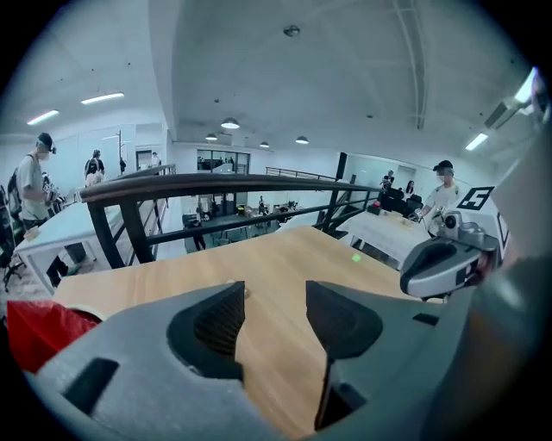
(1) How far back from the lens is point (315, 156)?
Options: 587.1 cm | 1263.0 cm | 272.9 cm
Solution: 587.1 cm
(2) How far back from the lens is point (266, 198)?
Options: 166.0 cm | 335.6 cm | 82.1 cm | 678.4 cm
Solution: 678.4 cm
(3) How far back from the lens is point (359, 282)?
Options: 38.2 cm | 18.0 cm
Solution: 38.2 cm
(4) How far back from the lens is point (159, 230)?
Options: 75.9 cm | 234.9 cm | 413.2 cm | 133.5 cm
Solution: 133.5 cm
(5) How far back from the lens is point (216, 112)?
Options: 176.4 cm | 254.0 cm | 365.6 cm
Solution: 365.6 cm
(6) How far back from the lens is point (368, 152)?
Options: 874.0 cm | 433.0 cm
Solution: 433.0 cm
